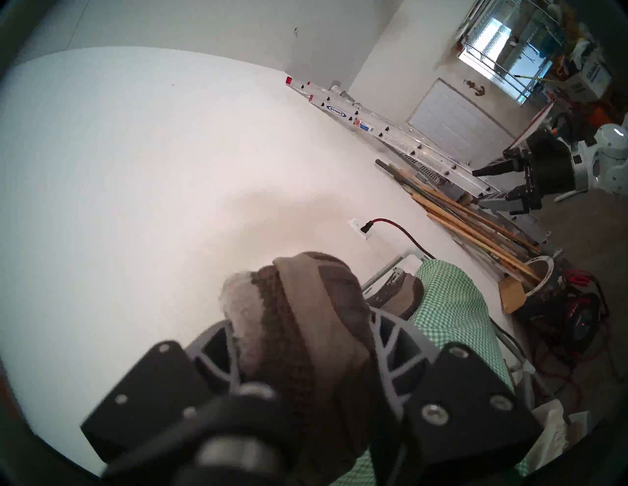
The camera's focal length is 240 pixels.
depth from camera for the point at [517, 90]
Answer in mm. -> 2527 mm
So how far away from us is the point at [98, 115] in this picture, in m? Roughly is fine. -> 0.71 m
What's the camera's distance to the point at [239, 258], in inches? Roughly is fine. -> 25 in
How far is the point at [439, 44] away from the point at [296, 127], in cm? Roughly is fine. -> 320 cm
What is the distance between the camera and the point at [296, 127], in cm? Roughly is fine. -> 149 cm
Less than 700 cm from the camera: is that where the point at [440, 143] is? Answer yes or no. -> yes
